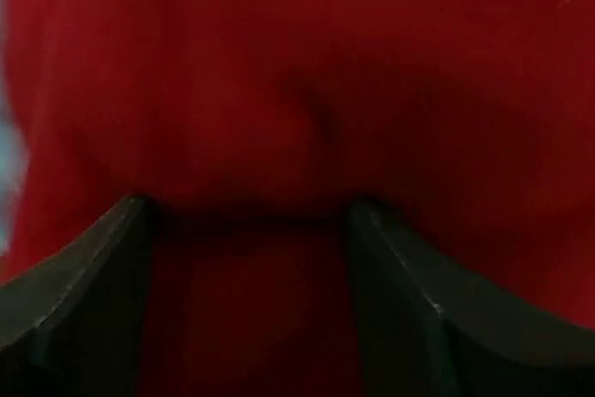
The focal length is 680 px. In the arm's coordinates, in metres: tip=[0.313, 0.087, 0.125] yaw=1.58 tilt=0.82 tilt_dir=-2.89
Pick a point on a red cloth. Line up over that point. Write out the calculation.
Red cloth: pixel (566, 95)
Going straight down, the gripper lands at: (247, 211)
Error right in the image ~ 0.063 m
Error up in the image ~ 0.026 m
Image right, in the arm's axes = (cos(yaw), sin(yaw)) = (cos(1.58), sin(1.58)) = (-0.009, 1.000)
Image up, in the arm's axes = (-sin(yaw), cos(yaw)) = (-1.000, -0.009)
Move = error right * image right + error up * image up = 0.063 * (-0.009, 1.000) + 0.026 * (-1.000, -0.009) = (-0.027, 0.063) m
Target = tip + move = (0.313, 0.087) + (-0.027, 0.063) = (0.286, 0.150) m
Length of the move = sqrt((-0.027)**2 + 0.063**2) = 0.069 m
Already lined up (within 0.02 m)? 0.069 >= 0.02, so no
